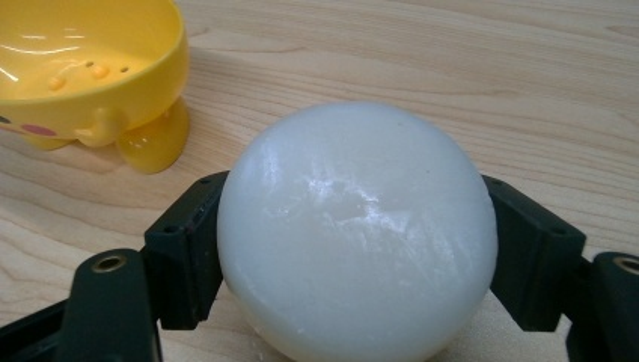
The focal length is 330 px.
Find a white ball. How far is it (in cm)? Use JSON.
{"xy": [357, 231], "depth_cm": 6.6}
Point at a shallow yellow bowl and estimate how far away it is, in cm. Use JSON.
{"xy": [94, 53], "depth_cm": 16.1}
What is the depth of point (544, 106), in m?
0.15
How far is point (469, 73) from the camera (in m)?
0.17
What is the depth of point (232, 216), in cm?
7.3
